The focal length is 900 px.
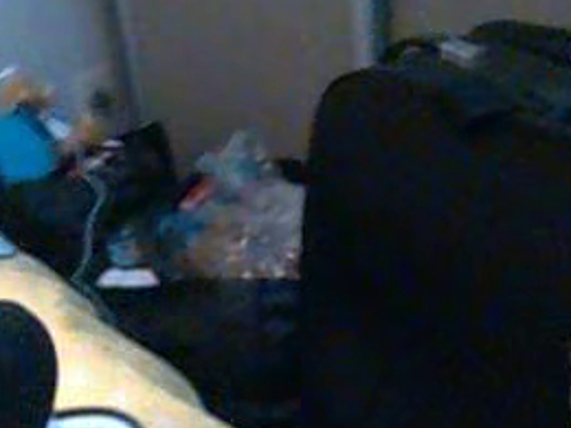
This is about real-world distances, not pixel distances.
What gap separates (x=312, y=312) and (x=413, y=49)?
0.305 metres

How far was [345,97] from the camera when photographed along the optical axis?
2.787ft

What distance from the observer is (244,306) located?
107.9 cm

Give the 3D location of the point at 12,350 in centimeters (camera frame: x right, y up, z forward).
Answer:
(-2.8, -1.4, 8.9)

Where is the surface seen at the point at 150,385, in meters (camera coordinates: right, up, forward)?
(-0.075, -0.094, 0.485)

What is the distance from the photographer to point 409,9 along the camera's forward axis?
115.1 centimetres

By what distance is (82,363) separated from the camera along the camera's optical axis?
486 millimetres

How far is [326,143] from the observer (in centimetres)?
89.4

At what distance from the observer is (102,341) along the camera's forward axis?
1.695ft

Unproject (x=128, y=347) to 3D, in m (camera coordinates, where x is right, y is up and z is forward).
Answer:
(-0.094, -0.080, 0.527)

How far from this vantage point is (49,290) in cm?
57.9

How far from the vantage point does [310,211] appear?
944 mm

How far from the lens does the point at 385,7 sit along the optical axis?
3.864ft
